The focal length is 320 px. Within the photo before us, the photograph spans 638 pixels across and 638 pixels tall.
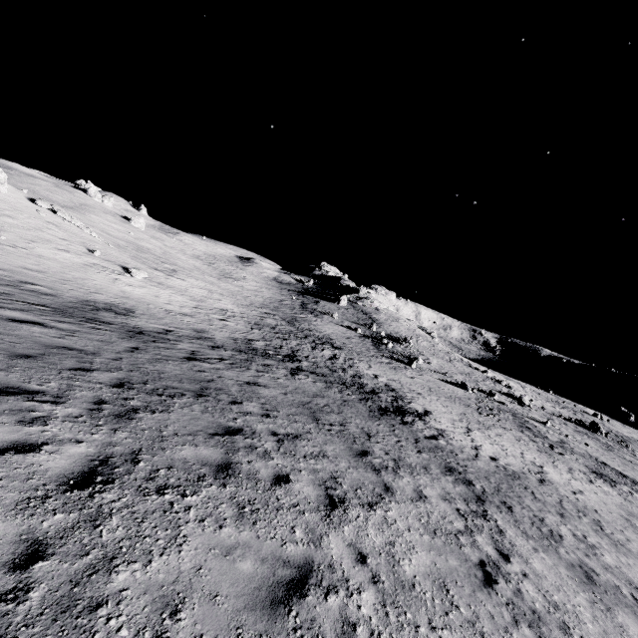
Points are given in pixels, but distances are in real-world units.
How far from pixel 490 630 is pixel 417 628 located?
4.56 ft

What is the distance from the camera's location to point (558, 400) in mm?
77062

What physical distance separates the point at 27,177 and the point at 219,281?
121 feet

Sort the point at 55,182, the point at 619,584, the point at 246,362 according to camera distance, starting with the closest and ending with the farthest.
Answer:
the point at 619,584
the point at 246,362
the point at 55,182

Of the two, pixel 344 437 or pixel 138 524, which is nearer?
pixel 138 524

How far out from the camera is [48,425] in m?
5.17

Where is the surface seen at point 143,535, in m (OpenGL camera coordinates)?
(-2.07, -2.55, -3.75)

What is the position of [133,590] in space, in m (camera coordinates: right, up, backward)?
(-1.79, -2.62, -3.08)

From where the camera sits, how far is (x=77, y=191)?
6938 centimetres

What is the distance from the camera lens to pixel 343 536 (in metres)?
5.24

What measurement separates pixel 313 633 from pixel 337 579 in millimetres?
961

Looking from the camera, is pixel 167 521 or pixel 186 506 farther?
pixel 186 506

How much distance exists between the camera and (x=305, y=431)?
971 centimetres

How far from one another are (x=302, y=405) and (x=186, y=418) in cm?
579

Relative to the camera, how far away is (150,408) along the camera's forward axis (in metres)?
7.32

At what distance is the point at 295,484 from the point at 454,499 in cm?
527

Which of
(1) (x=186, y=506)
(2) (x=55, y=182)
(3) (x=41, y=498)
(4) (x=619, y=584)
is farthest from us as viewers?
(2) (x=55, y=182)

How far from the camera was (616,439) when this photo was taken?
1921 inches

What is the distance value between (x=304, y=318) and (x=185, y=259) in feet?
97.6

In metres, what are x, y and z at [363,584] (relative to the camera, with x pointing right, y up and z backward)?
(0.61, -3.63, -4.36)

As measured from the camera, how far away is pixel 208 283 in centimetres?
5266

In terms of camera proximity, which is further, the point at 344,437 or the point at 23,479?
the point at 344,437

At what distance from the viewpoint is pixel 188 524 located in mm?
4195
